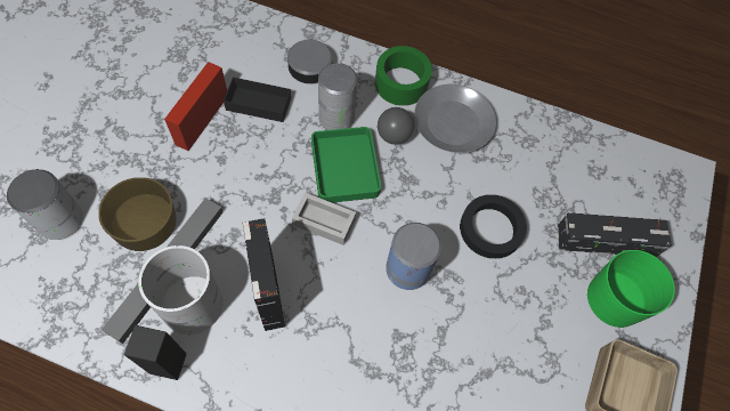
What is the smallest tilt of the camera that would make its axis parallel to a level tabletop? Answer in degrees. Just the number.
64
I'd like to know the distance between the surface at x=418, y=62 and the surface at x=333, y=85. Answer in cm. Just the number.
22.1
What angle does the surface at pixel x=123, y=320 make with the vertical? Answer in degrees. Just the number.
89
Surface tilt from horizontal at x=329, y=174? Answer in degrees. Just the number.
0
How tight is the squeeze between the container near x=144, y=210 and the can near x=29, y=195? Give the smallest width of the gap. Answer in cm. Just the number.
4.2
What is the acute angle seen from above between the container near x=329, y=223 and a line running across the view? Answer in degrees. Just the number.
22
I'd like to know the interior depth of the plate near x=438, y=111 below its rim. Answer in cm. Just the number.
1.7
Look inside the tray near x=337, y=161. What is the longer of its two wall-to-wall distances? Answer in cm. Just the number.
12.7
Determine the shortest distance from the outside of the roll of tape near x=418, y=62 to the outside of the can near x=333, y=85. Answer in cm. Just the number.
6.5
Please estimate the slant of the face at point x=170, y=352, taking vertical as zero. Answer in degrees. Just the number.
0
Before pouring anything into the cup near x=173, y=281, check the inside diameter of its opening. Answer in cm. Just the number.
8.9
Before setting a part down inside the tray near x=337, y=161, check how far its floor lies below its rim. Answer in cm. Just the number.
2.1
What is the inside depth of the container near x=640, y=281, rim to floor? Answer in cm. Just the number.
8.4
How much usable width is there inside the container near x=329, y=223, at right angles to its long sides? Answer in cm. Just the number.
3.7
